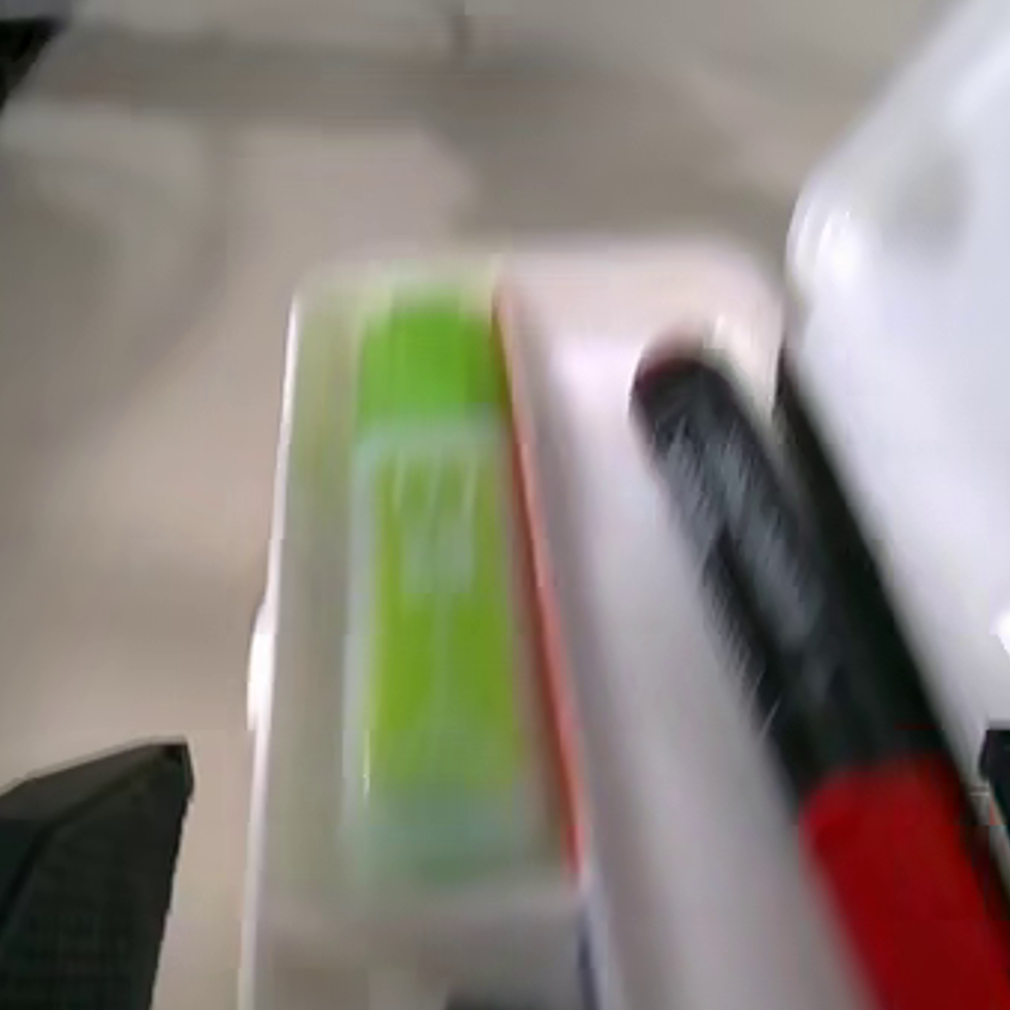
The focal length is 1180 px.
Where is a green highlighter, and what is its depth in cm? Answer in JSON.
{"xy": [442, 799], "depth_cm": 13.9}
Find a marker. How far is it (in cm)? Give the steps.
Position in the image: (901, 862)
Edges: (768, 743), (906, 688)
Size in pixels = √((906 - 768)² + (743 - 688)²) = 149 px
True size ≈ 1.7 cm
Distance = focal length · true size / size in pixels = 1180 · 1.7 / 149 = 13.5 cm
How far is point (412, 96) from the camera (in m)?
0.313
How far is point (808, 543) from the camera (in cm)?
15.4
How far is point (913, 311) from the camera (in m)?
0.173
